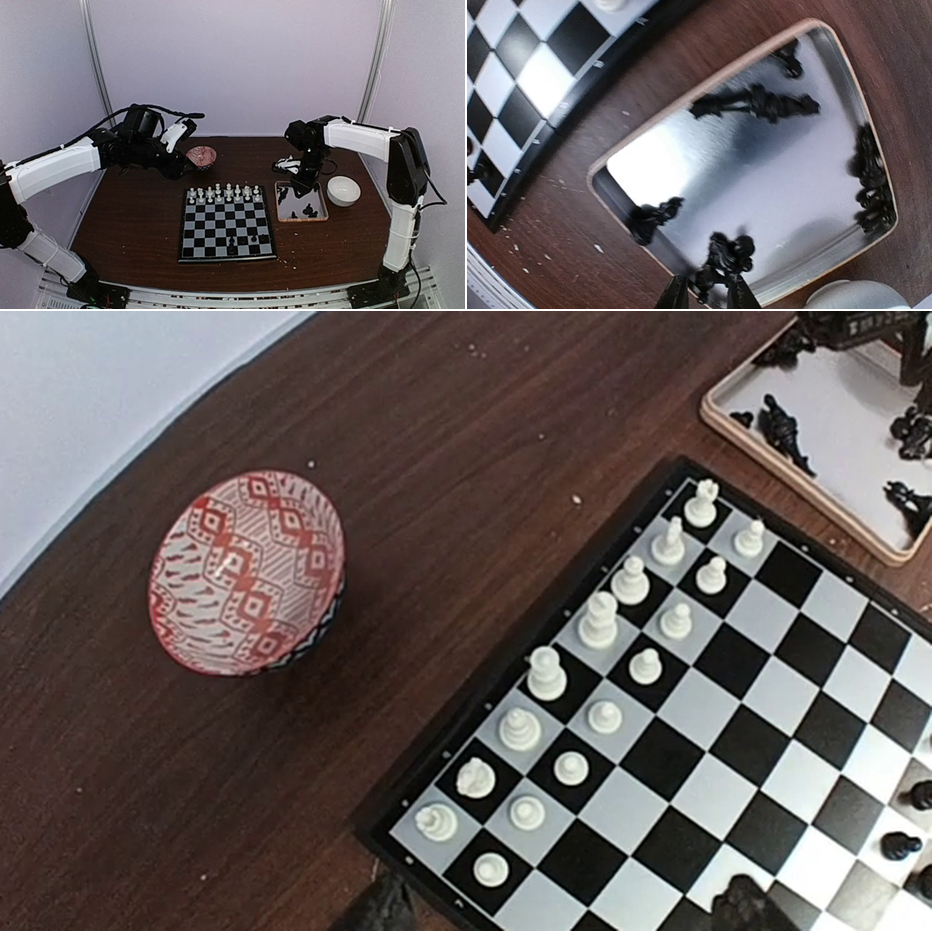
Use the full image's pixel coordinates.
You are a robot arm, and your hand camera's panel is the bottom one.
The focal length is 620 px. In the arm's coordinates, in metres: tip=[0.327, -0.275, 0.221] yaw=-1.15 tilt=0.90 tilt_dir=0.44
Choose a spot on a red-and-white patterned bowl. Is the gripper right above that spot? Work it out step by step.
Red-and-white patterned bowl: at (245, 574)
Where the gripper would land: (571, 890)
Error right in the picture ~ -0.195 m
Error up in the picture ~ 0.165 m
Picture right, in the arm's axes = (cos(yaw), sin(yaw)) = (cos(-1.15), sin(-1.15)) = (0.408, -0.913)
Picture up, in the arm's axes = (-sin(yaw), cos(yaw)) = (0.913, 0.408)
Move = error right * picture right + error up * picture up = -0.195 * (0.408, -0.913) + 0.165 * (0.913, 0.408) = (0.071, 0.245) m
New position = tip + move = (0.327, -0.275) + (0.071, 0.245) = (0.398, -0.030) m
Distance to move = sqrt(0.071**2 + 0.245**2) = 0.255 m
Lined up (within 0.02 m)? 0.255 >= 0.02, so no
